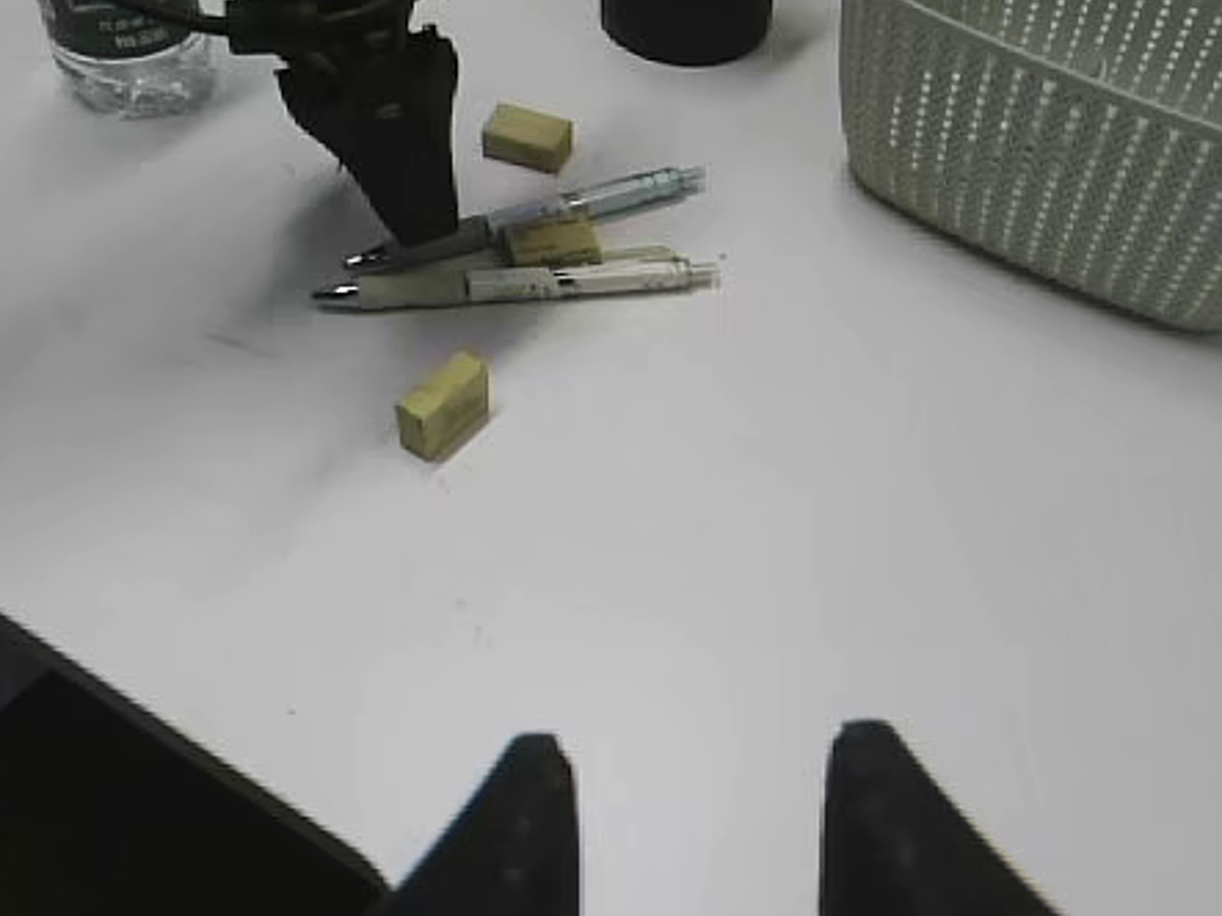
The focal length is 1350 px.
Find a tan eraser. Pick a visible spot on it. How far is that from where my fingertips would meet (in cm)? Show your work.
Where the fingertips would meet: pixel (708, 836), depth ≈ 12.1 cm
Tan eraser: pixel (522, 136), depth ≈ 53.6 cm
Forward = object depth - fingertip depth = 53.6 - 12.1 = 41.5 cm
Right of the fingertips ≈ -7.8 cm
Down from the fingertips ≈ -19.0 cm
Total distance = sqrt(forward^2 + right^2 + down^2) = sqrt(41.5^2 + (-7.8)^2 + (-19.0)^2) = 46.3 cm
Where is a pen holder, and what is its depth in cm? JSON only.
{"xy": [688, 4], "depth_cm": 57.5}
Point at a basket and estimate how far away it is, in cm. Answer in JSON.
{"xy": [1140, 120], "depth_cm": 44.5}
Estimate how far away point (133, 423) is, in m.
0.445
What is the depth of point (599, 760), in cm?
38.0
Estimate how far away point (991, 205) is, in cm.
50.5
